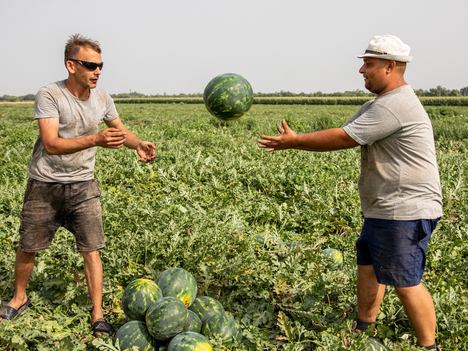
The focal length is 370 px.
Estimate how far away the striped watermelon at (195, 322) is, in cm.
247.1
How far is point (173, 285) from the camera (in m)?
2.656
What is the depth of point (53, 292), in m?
3.123
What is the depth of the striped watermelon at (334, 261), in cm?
365.8
